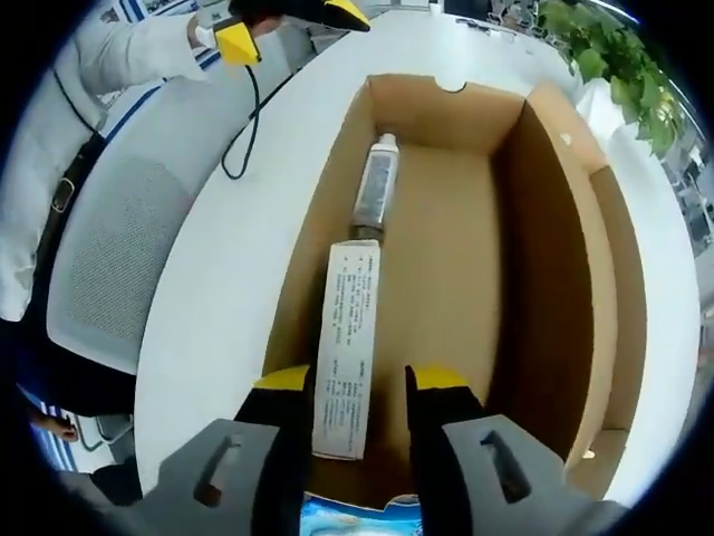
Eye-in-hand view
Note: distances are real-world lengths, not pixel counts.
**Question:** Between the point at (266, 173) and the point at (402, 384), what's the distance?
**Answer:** 26.0 centimeters

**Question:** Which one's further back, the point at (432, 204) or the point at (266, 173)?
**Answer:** the point at (266, 173)

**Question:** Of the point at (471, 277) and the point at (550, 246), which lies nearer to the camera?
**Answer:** the point at (550, 246)

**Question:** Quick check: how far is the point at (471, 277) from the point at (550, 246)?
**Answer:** 7.0 centimeters

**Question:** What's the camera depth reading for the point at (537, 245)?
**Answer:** 14.0 centimeters

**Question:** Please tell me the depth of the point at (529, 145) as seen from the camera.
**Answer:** 14.5 centimeters

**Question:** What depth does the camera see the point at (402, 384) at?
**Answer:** 15.1 centimeters

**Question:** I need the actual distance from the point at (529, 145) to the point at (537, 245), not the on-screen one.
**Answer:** 9.0 centimeters

